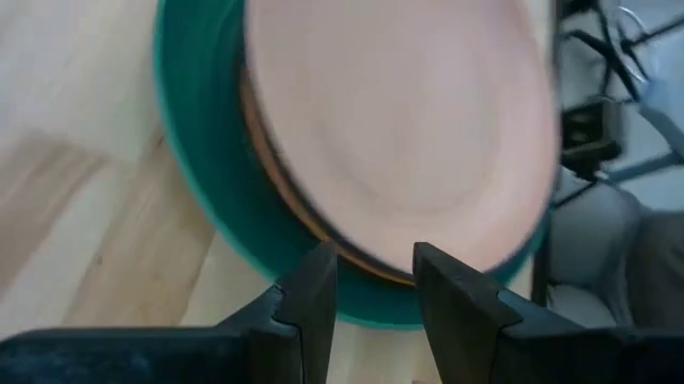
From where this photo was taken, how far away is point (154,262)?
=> 0.155 metres
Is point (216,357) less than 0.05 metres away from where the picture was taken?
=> yes
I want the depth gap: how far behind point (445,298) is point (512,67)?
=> 0.140 metres
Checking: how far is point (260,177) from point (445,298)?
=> 0.104 metres
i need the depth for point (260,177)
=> 0.158 metres
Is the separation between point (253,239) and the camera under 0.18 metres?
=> yes
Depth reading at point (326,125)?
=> 0.158 metres
